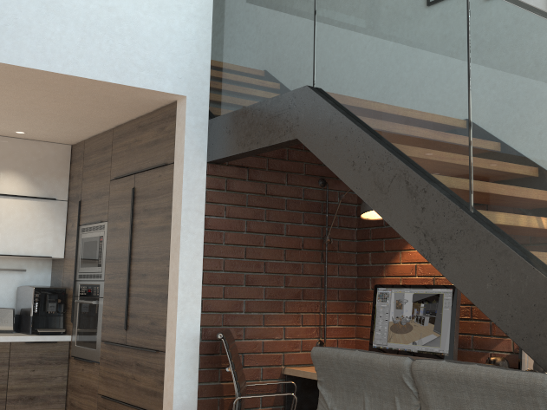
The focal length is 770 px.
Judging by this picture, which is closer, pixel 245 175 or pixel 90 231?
pixel 245 175

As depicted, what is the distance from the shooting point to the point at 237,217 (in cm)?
485

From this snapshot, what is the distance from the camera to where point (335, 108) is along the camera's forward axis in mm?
3703

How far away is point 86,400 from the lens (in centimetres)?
565

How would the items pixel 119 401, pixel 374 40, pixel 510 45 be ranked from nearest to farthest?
pixel 510 45, pixel 374 40, pixel 119 401

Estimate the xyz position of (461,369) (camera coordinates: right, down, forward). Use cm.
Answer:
(66, 58, 271)

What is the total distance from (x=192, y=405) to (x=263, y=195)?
1364 millimetres

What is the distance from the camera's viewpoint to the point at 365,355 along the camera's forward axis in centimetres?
315

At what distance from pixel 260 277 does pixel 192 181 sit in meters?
0.76

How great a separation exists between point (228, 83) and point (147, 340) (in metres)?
1.68

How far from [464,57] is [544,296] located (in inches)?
40.4

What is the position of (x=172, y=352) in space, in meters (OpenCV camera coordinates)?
(-0.60, 0.87, 4.58)

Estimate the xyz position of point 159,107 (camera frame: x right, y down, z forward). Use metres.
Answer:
(-0.75, -0.64, 5.05)

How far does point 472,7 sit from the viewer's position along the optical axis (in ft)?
10.0

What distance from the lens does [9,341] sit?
5.77 metres

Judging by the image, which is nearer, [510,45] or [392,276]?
[510,45]

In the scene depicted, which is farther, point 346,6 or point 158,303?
point 158,303

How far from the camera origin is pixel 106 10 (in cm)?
446

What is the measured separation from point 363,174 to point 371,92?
1.30ft

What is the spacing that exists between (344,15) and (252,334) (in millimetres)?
2104

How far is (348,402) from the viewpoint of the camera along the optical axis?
130 inches

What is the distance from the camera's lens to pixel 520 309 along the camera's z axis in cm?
271

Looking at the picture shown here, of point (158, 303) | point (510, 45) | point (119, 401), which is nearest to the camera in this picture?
point (510, 45)
